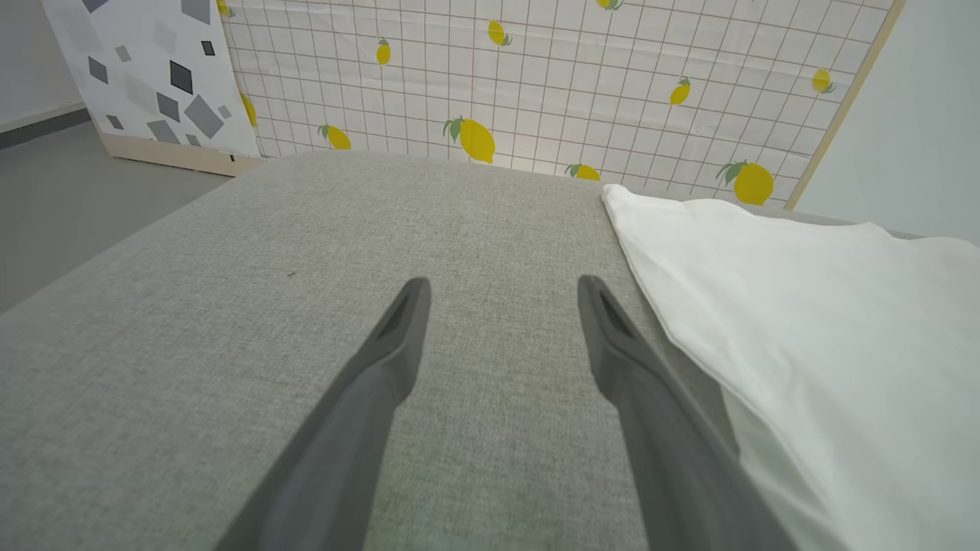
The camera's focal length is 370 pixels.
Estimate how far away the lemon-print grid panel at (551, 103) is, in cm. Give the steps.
Actual size ≈ 126.1 cm
Edges: (252, 103), (851, 103)
Apparent size = 851 - 252 = 599 px
Depth = focal length · actual size / apparent size = 370 · 126.1 / 599 = 77.9 cm
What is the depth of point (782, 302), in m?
0.19
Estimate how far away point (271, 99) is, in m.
0.87
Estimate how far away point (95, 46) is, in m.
0.88
